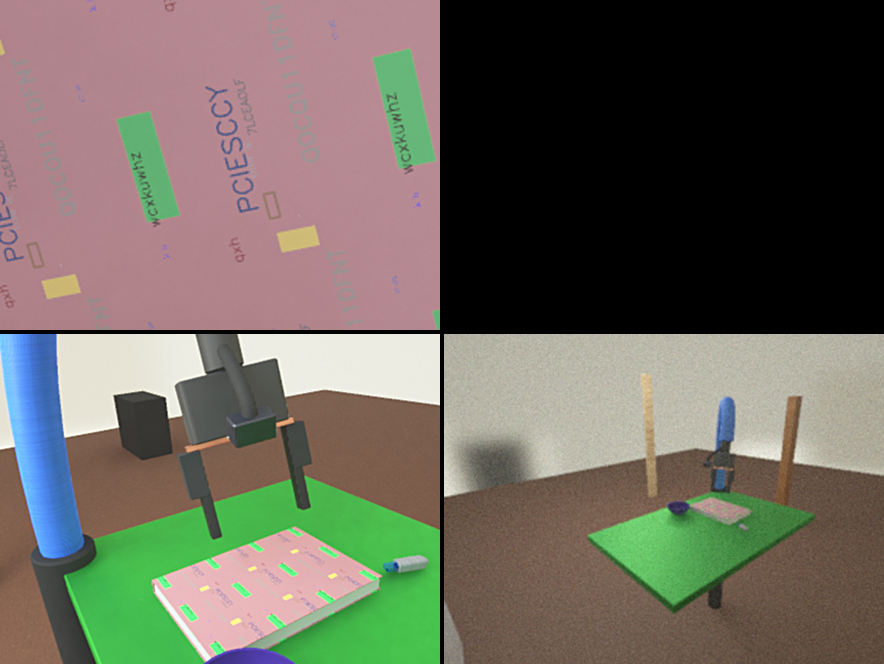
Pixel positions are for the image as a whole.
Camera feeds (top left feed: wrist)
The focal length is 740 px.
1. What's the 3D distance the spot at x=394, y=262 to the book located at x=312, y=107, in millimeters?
approximately 46 mm
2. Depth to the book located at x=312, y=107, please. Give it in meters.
approximately 0.187 m
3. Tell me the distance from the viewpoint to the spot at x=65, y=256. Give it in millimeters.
approximately 212 mm
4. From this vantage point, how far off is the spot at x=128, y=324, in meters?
approximately 0.214 m
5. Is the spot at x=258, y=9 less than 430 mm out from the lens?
yes
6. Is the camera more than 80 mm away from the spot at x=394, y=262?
yes
